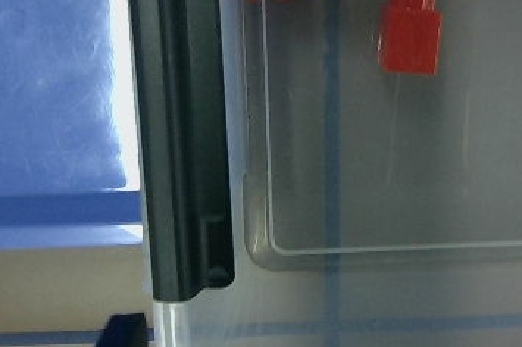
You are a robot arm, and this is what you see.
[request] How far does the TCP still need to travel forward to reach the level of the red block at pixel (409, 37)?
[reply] Along where the gripper points, the separation between its tips and the red block at pixel (409, 37) is 0.24 m.
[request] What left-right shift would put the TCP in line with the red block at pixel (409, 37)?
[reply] The lateral move that lines the hand up with the red block at pixel (409, 37) is 0.05 m to the right.
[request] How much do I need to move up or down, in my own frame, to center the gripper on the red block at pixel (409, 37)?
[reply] According to the wrist camera, the red block at pixel (409, 37) sits relative to the claw's center line at 0.06 m up.
